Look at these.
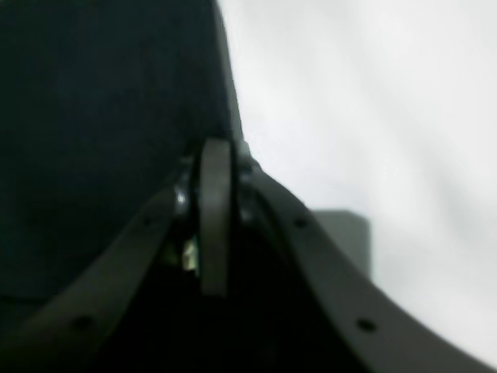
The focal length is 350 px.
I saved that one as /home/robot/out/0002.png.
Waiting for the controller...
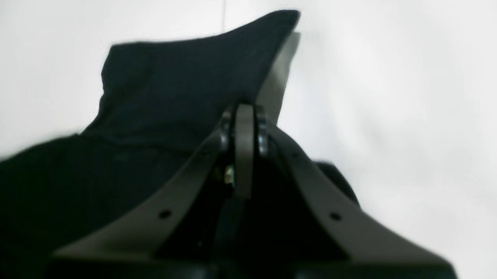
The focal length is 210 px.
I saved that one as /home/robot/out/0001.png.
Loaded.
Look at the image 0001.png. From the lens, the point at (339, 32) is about 19.9 centimeters away.
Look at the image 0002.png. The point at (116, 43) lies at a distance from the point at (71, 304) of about 13.0 centimeters.
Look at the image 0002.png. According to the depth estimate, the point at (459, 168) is 16.7 centimeters from the camera.
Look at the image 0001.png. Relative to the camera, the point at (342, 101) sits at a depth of 19.5 centimeters.
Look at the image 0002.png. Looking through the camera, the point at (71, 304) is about 5.9 centimeters away.
